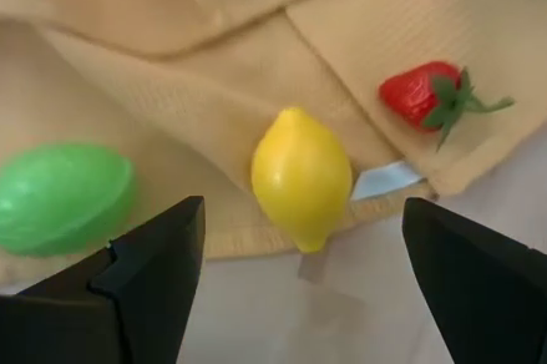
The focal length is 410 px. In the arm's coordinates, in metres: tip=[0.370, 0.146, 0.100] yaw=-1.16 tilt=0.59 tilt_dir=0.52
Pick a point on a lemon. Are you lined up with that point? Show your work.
Lemon: at (300, 175)
Going straight down, the gripper lands at: (303, 225)
Offset right in the picture ≈ 0.000 m
Offset up in the picture ≈ 0.020 m
Picture right, in the arm's axes = (cos(yaw), sin(yaw)) = (cos(-1.16), sin(-1.16)) = (0.399, -0.917)
Picture up, in the arm's axes = (-sin(yaw), cos(yaw)) = (0.917, 0.399)
Move = offset right × picture right + offset up × picture up = 0.000 × (0.399, -0.917) + 0.020 × (0.917, 0.399) = (0.018, 0.008) m
Goal = tip + move = (0.370, 0.146) + (0.018, 0.008) = (0.388, 0.154) m
Distance to move = √(0.018² + 0.008²) = 0.01970 m
Lined up (within 0.02 m)? 0.01970 < 0.02, so yes
